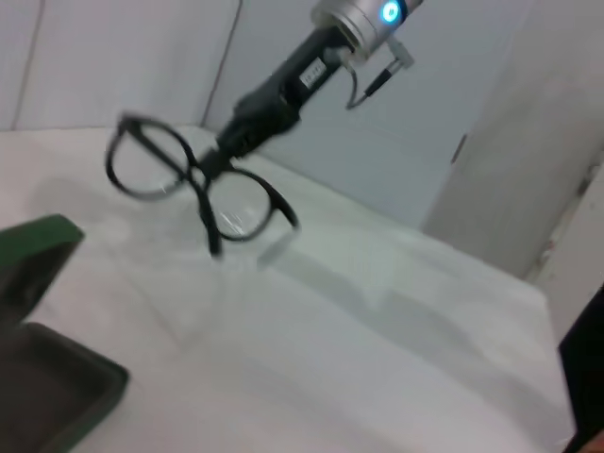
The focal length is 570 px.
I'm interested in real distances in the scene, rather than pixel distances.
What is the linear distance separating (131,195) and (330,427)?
0.318 m

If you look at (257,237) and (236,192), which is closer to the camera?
(257,237)

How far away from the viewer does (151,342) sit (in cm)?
35.0

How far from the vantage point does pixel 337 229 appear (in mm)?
719

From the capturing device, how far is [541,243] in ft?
5.997

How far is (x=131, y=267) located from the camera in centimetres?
42.6

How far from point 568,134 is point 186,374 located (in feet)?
5.380

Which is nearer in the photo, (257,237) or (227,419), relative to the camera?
(227,419)

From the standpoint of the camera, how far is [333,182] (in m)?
0.904

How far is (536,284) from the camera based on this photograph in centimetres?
184.8

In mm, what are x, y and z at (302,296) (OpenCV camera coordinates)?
(6, 58, 493)

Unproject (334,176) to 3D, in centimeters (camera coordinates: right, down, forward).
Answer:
(6.1, -8.2, 90.2)

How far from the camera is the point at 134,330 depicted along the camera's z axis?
0.354 meters

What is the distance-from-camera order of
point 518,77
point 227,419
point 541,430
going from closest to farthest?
point 227,419 → point 541,430 → point 518,77

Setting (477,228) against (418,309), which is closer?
(418,309)

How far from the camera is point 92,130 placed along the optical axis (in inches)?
27.47

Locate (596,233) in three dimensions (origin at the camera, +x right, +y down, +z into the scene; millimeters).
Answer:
(916, 13, 1769)

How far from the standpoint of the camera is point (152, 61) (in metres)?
0.754

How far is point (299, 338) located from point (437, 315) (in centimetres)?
20.3

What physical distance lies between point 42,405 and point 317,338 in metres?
0.220

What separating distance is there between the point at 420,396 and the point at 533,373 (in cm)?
17.5

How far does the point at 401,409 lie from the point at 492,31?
59.2 cm

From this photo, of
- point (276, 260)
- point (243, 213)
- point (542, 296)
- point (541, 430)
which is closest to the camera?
point (541, 430)
